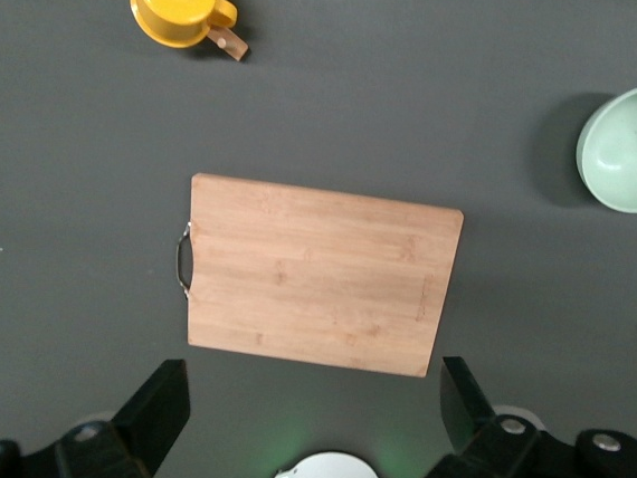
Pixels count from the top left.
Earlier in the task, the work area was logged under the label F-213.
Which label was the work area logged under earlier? The work area was logged under the label F-213.
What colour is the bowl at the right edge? Pale mint green
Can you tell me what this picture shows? A cutting board with a metal handle lies on a grey surface, with a yellow cup and a bowl near the edges and black gripper parts at the bottom.
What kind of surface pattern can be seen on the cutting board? It has a light natural wood grain with a few slightly darker marks.
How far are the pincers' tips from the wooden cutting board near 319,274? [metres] 0.388 metres
